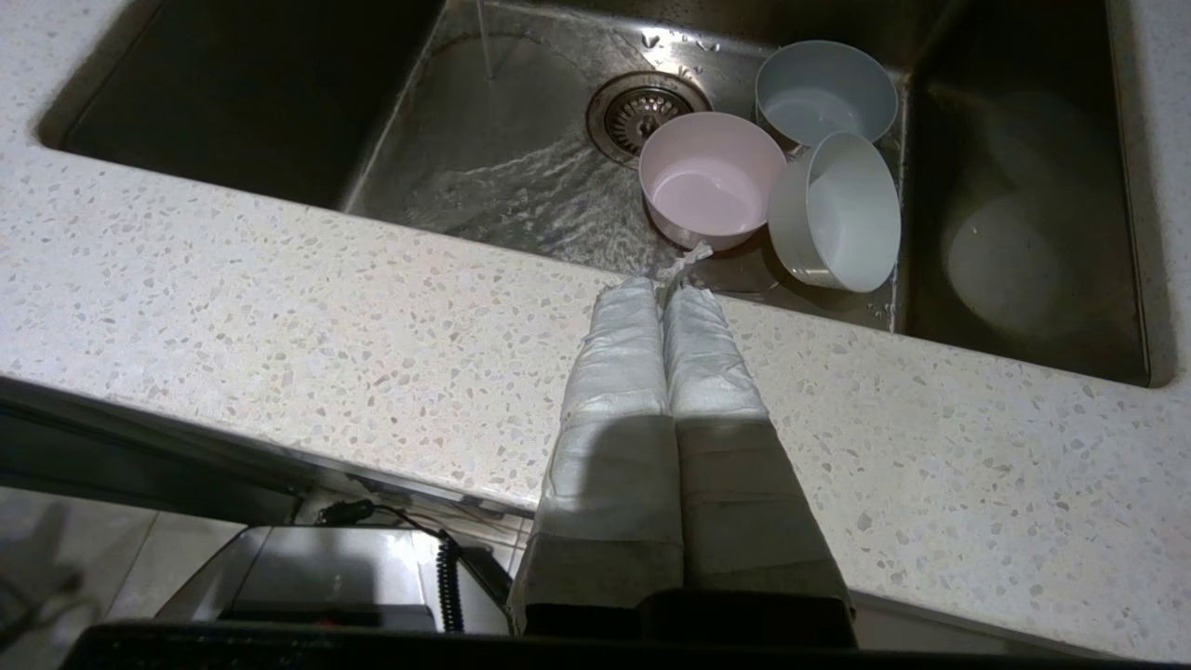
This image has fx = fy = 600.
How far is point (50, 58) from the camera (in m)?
0.285
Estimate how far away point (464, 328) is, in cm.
22.5
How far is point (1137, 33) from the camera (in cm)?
29.9
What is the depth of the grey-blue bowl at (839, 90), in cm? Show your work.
True size: about 11.4 cm
Opposite edges: (756, 96), (894, 87)
Apparent size = sqrt((894 - 756)^2 + (96 - 87)^2) = 138 px
Distance from the camera = focal length * true size / apparent size = 600 * 11.4 / 138 = 49.6 cm
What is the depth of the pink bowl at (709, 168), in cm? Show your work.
True size: about 11.2 cm
Opposite edges: (682, 244), (729, 114)
Apparent size = sqrt((729 - 682)^2 + (244 - 114)^2) = 138 px
Distance from the camera = focal length * true size / apparent size = 600 * 11.2 / 138 = 48.7 cm
